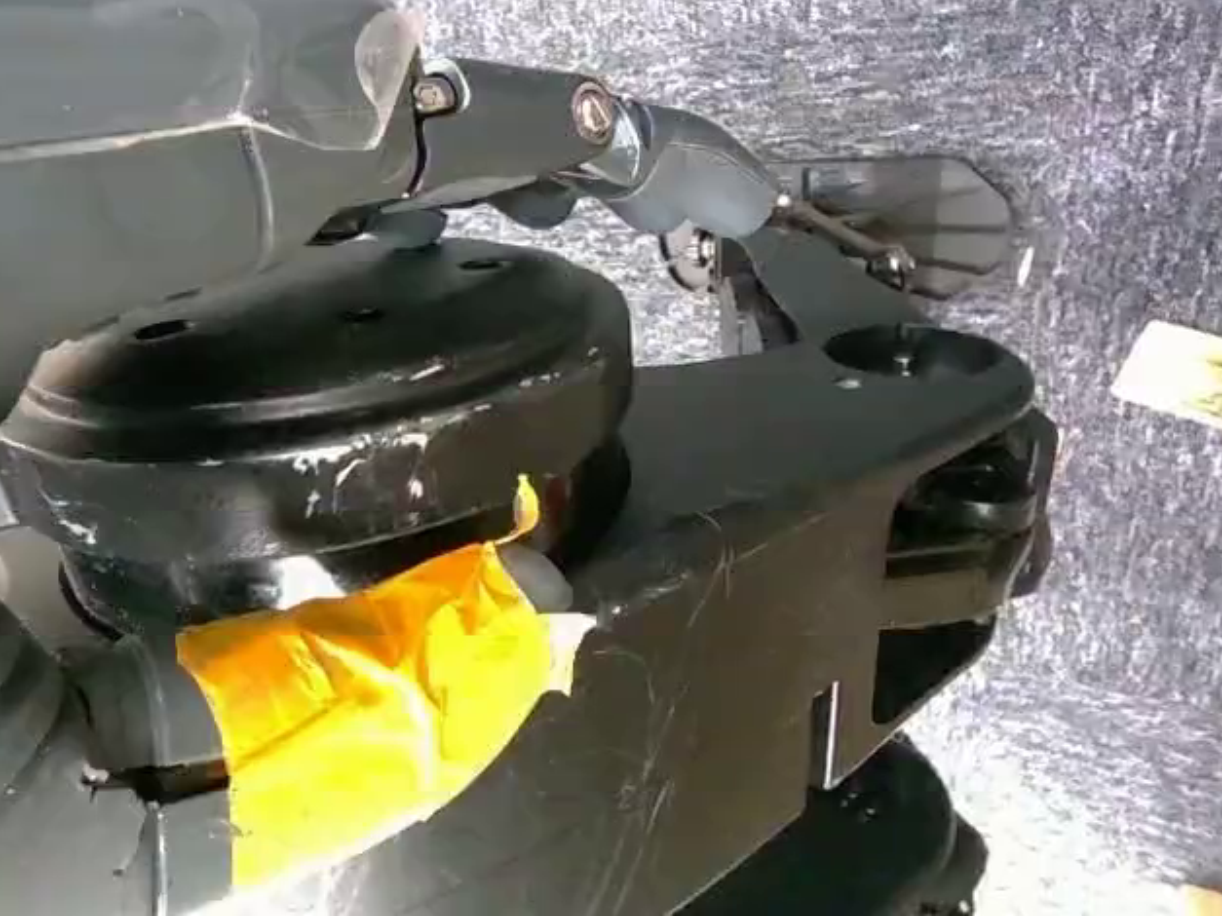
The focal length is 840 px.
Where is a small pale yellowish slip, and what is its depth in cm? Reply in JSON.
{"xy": [1209, 377], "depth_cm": 56.0}
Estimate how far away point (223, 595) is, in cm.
12.9
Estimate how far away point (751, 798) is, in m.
0.196
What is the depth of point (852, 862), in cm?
31.6
